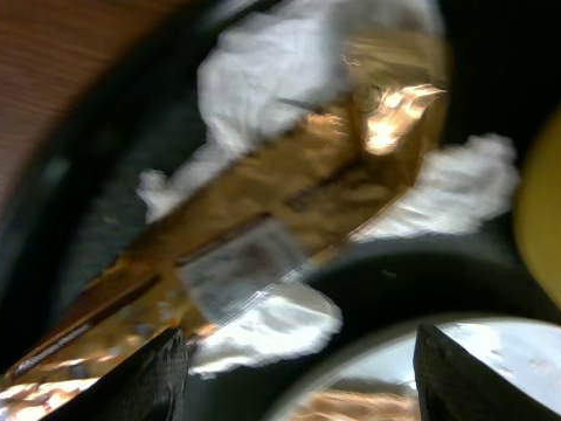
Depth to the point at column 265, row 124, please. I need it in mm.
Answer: Looks like 111 mm.
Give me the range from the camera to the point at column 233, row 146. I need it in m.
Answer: Maybe 0.113 m.
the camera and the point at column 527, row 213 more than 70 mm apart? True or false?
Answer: True.
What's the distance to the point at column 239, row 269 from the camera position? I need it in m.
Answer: Roughly 0.101 m.
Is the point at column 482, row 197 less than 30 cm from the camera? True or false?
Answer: True.
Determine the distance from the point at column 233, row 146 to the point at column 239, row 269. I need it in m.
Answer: roughly 0.036 m
